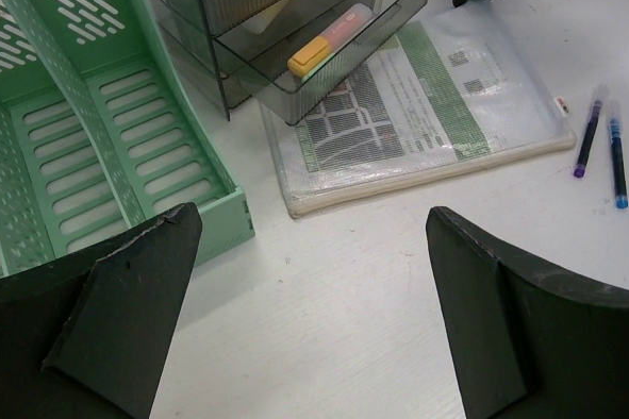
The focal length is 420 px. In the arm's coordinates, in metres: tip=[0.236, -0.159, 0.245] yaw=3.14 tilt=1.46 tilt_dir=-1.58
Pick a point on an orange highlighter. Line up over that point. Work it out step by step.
Orange highlighter: at (347, 26)
Where the gripper would land: (300, 340)
Gap right in the picture ≈ 0.036 m
Gap up in the picture ≈ 0.290 m
Picture right, in the arm's axes = (cos(yaw), sin(yaw)) = (cos(3.14), sin(3.14)) = (-1.000, 0.002)
Picture up, in the arm's axes = (-sin(yaw), cos(yaw)) = (-0.002, -1.000)
Move = gap right * picture right + gap up * picture up = 0.036 * (-1.000, 0.002) + 0.290 * (-0.002, -1.000) = (-0.037, -0.290) m
Target = tip + move = (0.236, -0.159) + (-0.037, -0.290) = (0.199, -0.449) m
Distance to move = sqrt((-0.037)^2 + (-0.290)^2) = 0.292 m
Lined up to begin with (within 0.02 m)? 0.292 >= 0.02, so no
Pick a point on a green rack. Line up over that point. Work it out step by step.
Green rack: at (72, 99)
Where the gripper would land: (300, 340)
Gap right in the picture ≈ -0.181 m
Gap up in the picture ≈ 0.147 m
Picture right, in the arm's axes = (cos(yaw), sin(yaw)) = (cos(3.14), sin(3.14)) = (-1.000, 0.002)
Picture up, in the arm's axes = (-sin(yaw), cos(yaw)) = (-0.002, -1.000)
Move = gap right * picture right + gap up * picture up = -0.181 * (-1.000, 0.002) + 0.147 * (-0.002, -1.000) = (0.181, -0.147) m
Target = tip + move = (0.236, -0.159) + (0.181, -0.147) = (0.417, -0.306) m
Distance to move = sqrt(0.181^2 + (-0.147)^2) = 0.233 m
Lined up to begin with (within 0.02 m)? 0.233 >= 0.02, so no
